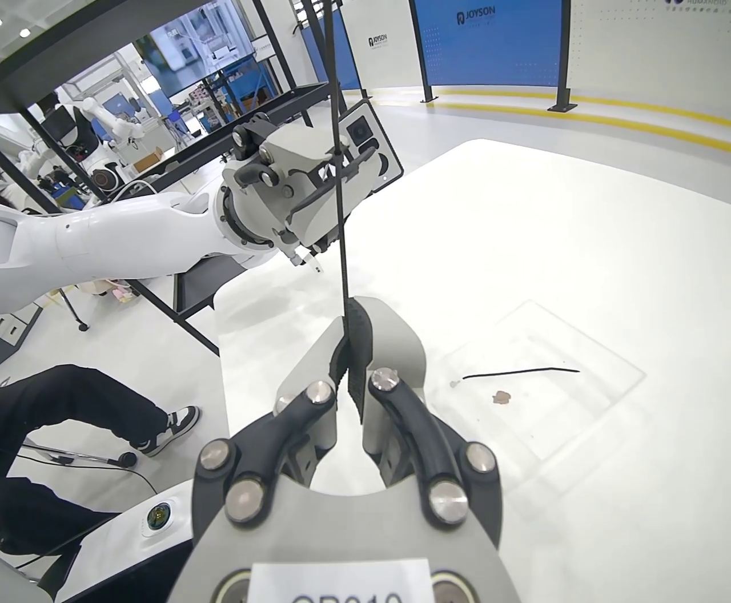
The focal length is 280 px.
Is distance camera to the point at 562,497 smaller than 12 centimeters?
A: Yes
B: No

B: No

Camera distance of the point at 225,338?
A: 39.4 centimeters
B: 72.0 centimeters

A: 39.4 centimeters

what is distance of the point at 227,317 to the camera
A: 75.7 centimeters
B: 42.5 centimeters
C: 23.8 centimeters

B: 42.5 centimeters

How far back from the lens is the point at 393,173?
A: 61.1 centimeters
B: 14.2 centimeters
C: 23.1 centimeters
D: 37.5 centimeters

C: 23.1 centimeters

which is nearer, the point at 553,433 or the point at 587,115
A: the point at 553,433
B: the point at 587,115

A: the point at 553,433

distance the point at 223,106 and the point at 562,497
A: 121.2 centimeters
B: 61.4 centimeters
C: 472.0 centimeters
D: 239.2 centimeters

C: 472.0 centimeters

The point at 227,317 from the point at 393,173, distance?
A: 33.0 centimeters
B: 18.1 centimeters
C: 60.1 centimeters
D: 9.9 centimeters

A: 33.0 centimeters

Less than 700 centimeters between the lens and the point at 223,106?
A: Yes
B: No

A: Yes

